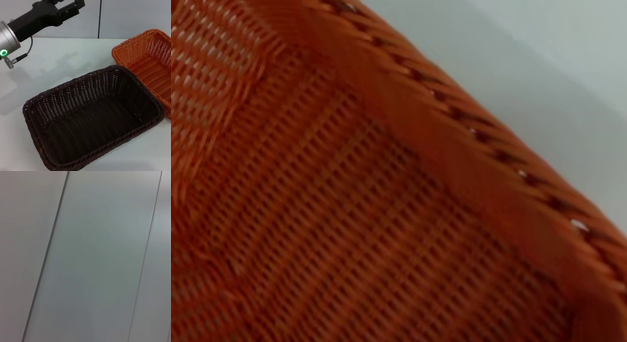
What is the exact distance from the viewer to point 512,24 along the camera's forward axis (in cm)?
35.0

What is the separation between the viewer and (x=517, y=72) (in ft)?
1.132

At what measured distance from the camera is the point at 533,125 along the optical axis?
0.338 meters

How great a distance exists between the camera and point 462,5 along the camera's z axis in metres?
0.362

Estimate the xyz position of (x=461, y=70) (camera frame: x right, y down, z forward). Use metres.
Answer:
(0.033, -0.053, 0.357)

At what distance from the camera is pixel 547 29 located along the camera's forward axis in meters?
0.343

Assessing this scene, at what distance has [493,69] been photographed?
0.350m

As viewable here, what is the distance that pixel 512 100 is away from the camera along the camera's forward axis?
344mm

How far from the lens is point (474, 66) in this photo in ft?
1.161

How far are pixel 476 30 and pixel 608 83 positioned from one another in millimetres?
73

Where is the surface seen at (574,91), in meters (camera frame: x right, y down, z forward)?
(0.086, -0.039, 0.334)

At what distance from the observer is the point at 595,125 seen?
0.329m

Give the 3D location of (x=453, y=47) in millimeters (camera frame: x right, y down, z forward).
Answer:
(29, -66, 360)
